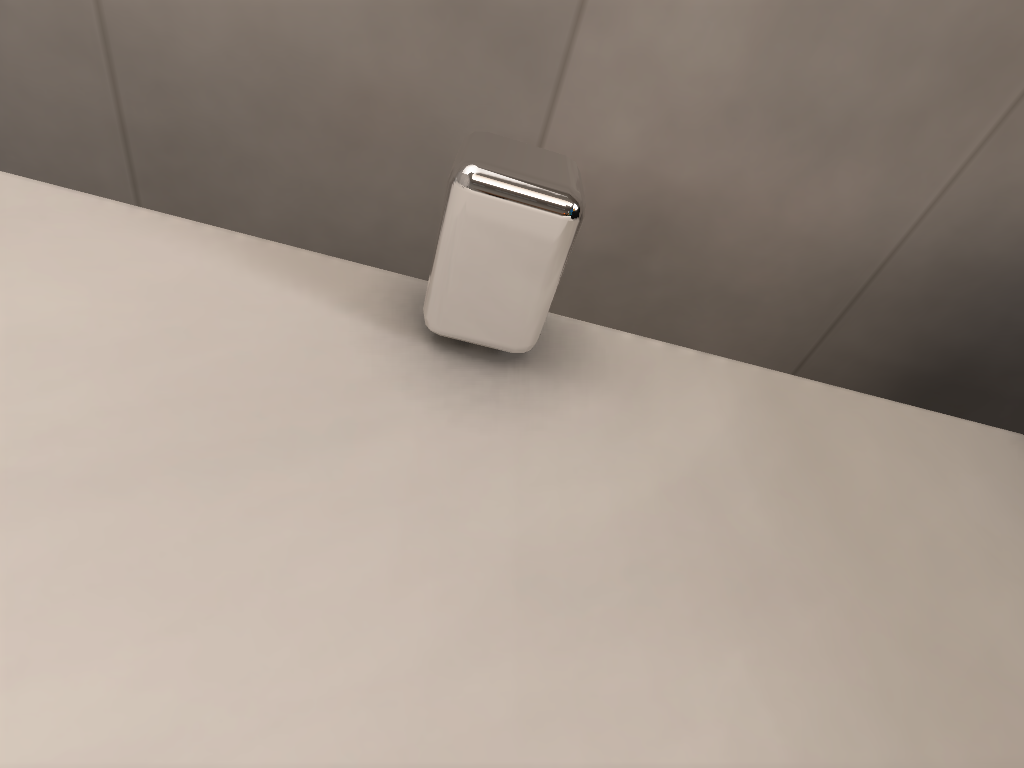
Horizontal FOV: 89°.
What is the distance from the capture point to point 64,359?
0.180m

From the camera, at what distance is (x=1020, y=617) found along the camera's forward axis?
0.212 metres

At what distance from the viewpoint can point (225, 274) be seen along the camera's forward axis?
23.8 cm

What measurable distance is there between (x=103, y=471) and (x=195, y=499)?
0.092 feet

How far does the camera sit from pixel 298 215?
0.425 meters

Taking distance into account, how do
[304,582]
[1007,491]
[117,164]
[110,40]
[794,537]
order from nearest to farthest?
[304,582] → [794,537] → [1007,491] → [110,40] → [117,164]

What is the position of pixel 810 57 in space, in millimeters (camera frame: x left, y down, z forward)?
(-195, -213, 340)

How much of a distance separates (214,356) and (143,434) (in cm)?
4.2

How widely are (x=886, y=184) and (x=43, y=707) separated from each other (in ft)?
1.706

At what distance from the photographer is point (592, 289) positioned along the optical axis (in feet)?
1.503

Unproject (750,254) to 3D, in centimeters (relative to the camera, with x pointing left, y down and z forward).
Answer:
(-19.7, -10.7, 43.1)

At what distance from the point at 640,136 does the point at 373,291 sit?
0.784 feet

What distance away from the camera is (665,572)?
7.17 inches

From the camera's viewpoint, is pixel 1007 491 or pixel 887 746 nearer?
pixel 887 746

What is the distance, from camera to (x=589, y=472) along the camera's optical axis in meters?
0.208

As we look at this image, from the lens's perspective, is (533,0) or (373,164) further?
(373,164)

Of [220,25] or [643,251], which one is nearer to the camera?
[220,25]

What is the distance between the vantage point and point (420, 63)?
1.153ft

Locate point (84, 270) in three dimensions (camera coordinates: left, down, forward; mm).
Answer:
(176, -47, 215)

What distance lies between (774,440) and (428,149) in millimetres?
307

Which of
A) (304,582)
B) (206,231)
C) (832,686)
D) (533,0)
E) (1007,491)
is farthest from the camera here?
(533,0)

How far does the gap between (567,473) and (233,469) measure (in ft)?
0.384

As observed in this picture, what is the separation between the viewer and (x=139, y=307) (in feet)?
0.682
